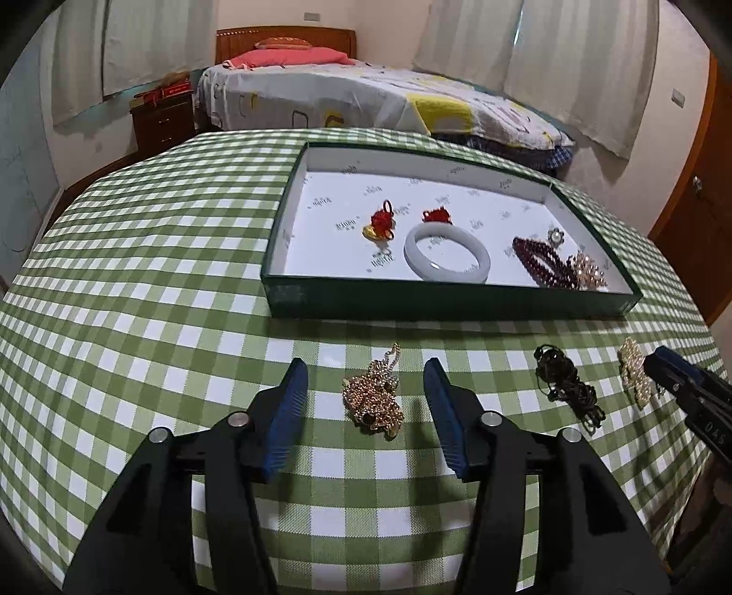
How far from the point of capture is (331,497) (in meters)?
0.10

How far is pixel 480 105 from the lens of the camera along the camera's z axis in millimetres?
742

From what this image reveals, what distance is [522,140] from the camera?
0.81 m

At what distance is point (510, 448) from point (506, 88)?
2.04 meters

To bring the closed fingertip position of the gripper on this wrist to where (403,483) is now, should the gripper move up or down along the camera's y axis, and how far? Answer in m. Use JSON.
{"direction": "down", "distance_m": 0.050}

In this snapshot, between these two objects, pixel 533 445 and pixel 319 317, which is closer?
pixel 533 445

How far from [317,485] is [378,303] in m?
0.10

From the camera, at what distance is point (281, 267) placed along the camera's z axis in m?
0.17

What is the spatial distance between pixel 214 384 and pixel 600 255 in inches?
14.67

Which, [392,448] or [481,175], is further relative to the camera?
[481,175]

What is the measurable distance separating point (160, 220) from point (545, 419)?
34.6 cm

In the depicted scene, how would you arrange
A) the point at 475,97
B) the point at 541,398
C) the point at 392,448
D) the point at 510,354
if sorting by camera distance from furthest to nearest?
the point at 475,97 → the point at 510,354 → the point at 541,398 → the point at 392,448

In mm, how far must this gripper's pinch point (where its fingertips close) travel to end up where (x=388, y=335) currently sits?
35

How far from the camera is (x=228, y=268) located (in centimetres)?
18.1

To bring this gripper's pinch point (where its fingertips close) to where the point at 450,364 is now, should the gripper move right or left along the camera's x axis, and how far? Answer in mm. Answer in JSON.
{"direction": "right", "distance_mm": 48}

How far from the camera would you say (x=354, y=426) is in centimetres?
12.4

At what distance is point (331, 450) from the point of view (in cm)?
11.4

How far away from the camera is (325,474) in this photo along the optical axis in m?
0.11

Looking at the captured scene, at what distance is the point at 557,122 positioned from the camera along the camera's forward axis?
113.1 centimetres

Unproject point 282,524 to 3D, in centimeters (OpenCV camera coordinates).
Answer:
(-3.6, 9.8, 8.7)

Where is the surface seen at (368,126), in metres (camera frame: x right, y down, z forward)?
(0.005, -0.377, 0.551)

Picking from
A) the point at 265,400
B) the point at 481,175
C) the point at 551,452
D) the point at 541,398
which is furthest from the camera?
the point at 481,175

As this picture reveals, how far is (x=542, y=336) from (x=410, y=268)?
0.363 feet

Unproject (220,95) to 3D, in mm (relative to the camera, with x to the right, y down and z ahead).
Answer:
(-850, -1159, 1164)

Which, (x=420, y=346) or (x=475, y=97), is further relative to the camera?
(x=475, y=97)

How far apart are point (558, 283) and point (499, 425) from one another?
0.19 meters

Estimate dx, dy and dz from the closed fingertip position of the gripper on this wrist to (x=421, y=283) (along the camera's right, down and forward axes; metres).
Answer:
(0.028, -0.041, 0.010)
